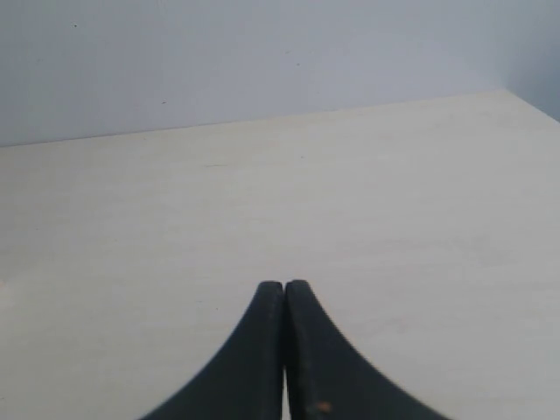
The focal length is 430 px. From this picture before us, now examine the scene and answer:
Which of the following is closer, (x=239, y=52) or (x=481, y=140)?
(x=481, y=140)

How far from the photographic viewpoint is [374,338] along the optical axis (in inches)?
12.40

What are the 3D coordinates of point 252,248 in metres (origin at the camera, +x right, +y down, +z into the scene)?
(-0.025, 0.052, 0.415)

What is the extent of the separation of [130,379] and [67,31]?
0.474 m

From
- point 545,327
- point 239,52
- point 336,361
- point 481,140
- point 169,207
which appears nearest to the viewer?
point 336,361

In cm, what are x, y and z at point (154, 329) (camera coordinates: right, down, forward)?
(-9.7, 10.7, 34.0)

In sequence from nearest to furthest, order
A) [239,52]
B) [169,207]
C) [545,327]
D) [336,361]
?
1. [336,361]
2. [545,327]
3. [169,207]
4. [239,52]

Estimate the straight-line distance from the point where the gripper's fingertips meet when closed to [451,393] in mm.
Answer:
210

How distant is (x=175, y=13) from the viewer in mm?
577

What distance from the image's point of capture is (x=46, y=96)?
62.9 cm

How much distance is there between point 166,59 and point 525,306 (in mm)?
524

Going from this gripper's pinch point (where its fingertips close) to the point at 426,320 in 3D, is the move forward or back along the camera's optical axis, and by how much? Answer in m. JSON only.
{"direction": "forward", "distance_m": 0.204}

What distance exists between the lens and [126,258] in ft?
1.371

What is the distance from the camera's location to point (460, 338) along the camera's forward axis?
309 millimetres

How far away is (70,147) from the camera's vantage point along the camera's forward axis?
0.649m

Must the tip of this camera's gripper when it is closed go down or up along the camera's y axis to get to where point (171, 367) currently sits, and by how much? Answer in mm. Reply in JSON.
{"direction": "down", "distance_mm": 90}

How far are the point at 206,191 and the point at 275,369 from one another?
445 mm

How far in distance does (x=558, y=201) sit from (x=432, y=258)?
0.163m

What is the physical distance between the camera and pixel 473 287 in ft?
1.142

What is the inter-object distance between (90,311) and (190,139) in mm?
328

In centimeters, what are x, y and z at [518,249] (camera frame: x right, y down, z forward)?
(21.0, 4.9, 38.0)

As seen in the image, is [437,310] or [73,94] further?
[73,94]

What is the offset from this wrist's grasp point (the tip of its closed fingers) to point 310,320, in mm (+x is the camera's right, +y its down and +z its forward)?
(5, -6, -28)

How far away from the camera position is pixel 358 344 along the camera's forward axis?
0.311m

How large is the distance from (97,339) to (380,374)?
0.318m

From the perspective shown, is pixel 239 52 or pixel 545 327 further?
pixel 239 52

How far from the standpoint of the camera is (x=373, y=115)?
0.656 metres
